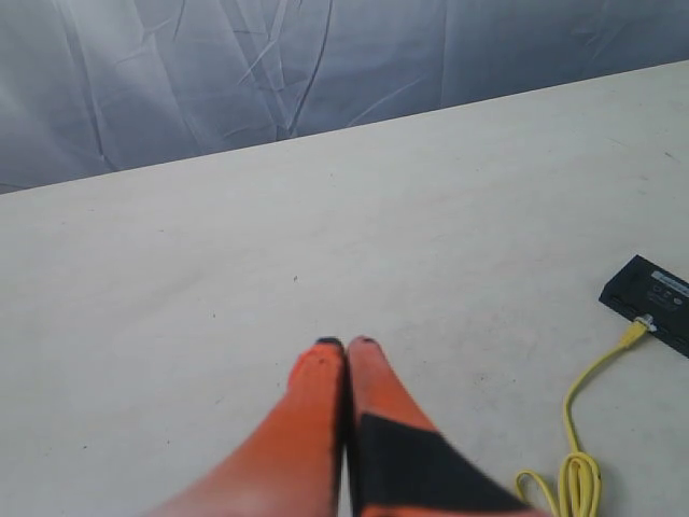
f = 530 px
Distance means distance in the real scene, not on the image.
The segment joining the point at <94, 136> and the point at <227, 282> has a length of 374 millimetres.
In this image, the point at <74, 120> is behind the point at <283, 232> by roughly 157 millimetres.
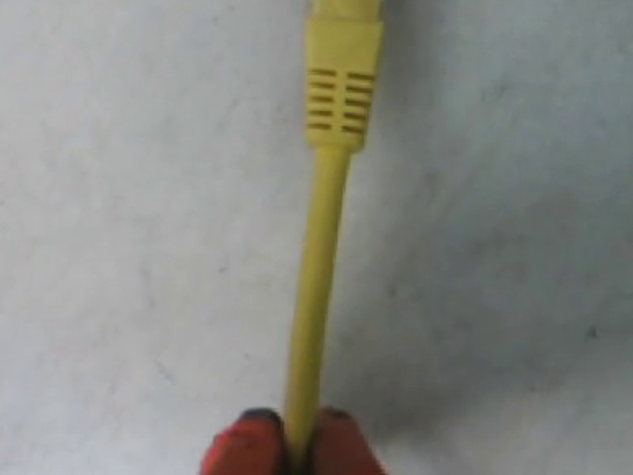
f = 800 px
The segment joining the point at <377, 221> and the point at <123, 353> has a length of 50 millimetres.
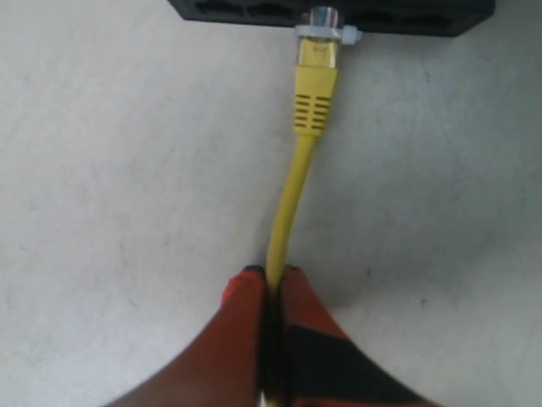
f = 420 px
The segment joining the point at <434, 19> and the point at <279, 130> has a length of 51 millimetres.
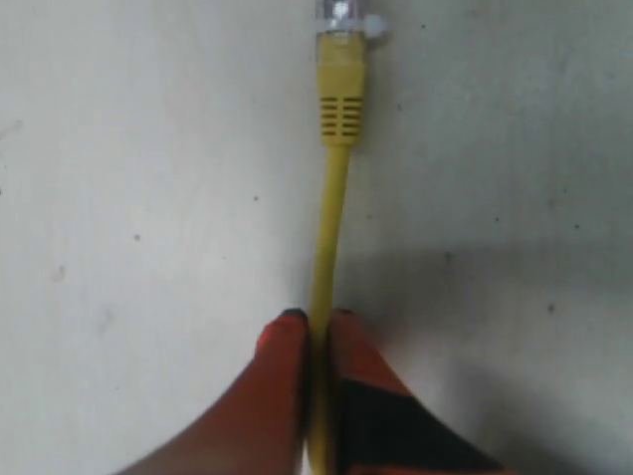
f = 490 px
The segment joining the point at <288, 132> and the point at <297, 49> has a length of 22 millimetres.
